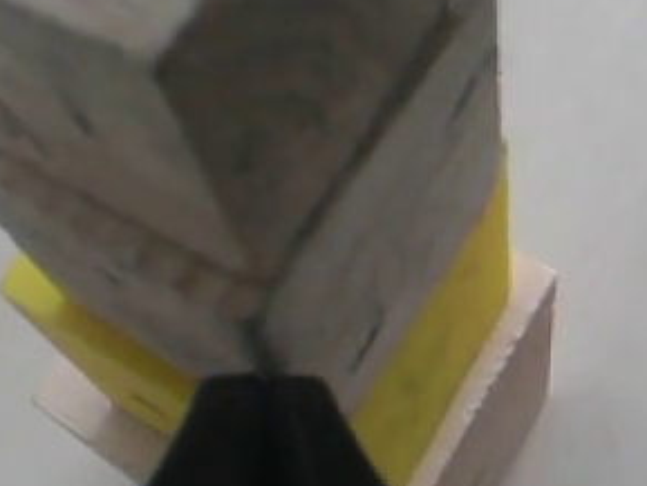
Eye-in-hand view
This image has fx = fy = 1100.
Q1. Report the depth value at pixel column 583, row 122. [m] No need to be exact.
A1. Approx. 0.33 meters.

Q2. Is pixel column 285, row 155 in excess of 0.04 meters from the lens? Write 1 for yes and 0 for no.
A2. 1

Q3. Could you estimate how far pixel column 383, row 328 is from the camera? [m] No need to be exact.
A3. Approx. 0.15 meters.

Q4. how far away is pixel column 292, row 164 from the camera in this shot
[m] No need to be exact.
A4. Approx. 0.10 meters.

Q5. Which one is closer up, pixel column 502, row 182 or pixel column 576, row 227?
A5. Pixel column 502, row 182.

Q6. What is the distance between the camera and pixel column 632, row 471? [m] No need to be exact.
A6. Approx. 0.28 meters.

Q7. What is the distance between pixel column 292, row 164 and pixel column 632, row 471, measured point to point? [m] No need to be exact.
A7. Approx. 0.21 meters.

